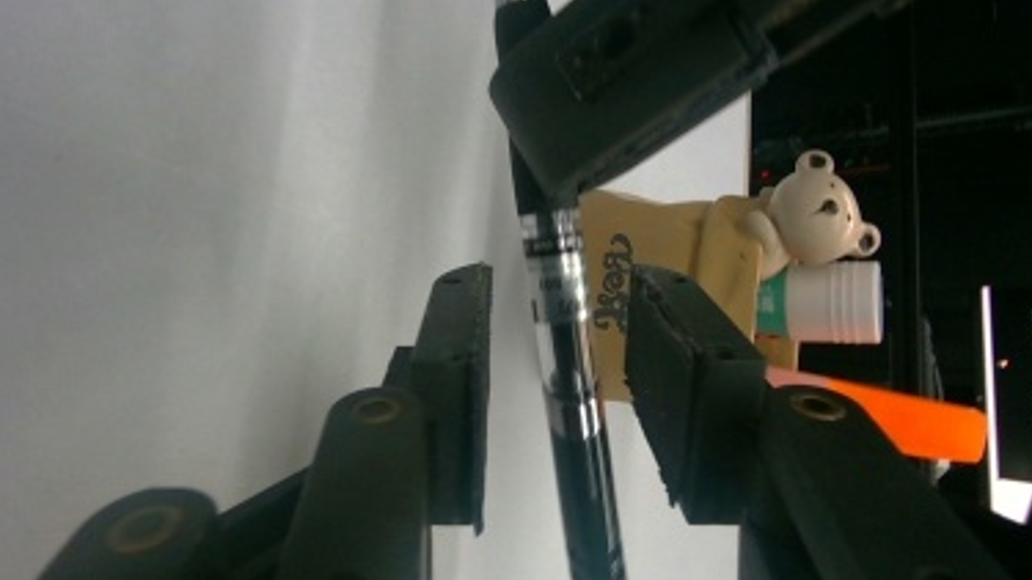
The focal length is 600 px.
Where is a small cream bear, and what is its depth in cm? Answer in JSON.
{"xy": [807, 226], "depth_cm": 17.0}
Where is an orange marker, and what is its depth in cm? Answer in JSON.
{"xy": [934, 430], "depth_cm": 16.0}
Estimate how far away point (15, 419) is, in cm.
9.4
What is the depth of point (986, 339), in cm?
136.3
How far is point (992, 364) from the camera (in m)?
1.350
